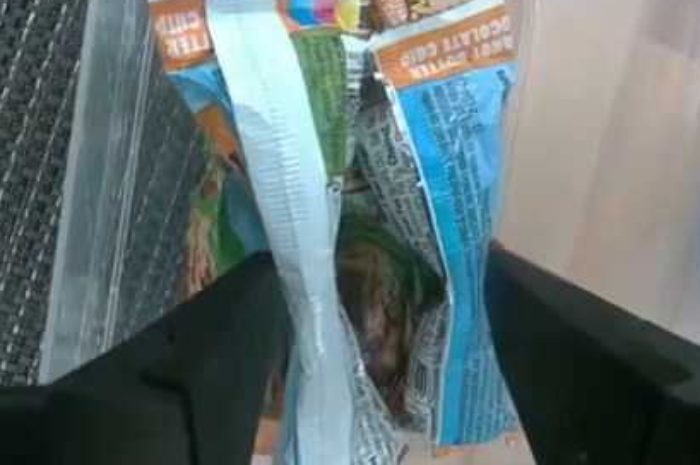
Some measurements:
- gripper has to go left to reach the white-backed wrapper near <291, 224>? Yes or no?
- yes
